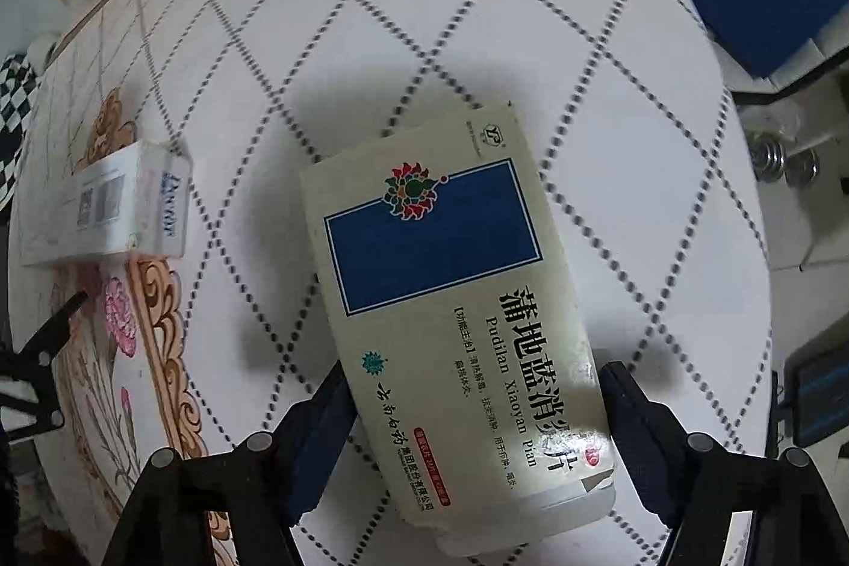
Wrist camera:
open gripper how much for the cream medicine box in cm? Return JSON.
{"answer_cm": 6.4}

